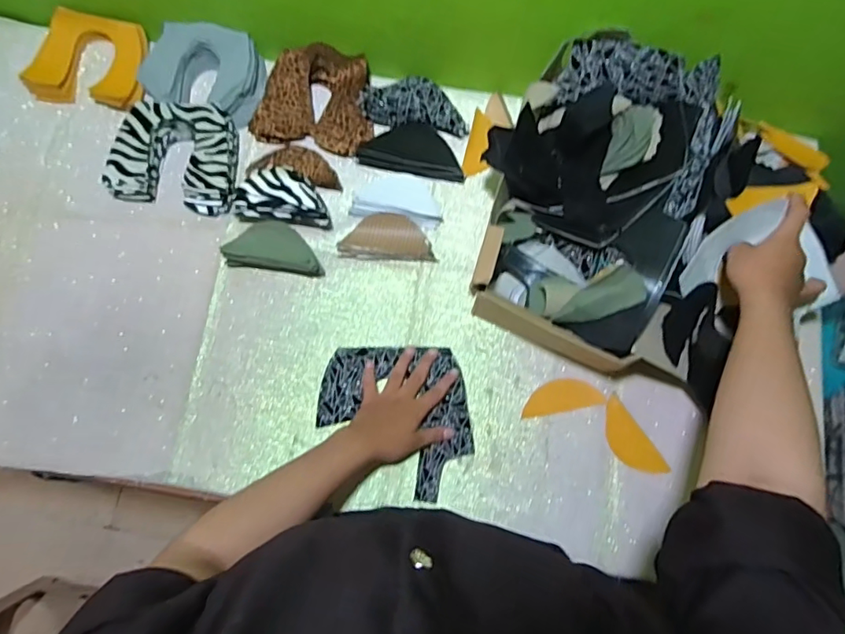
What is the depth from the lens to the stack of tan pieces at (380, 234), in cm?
69.6
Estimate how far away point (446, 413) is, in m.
0.63
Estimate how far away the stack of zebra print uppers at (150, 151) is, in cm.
70.4
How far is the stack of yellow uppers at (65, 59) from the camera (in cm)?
74.2
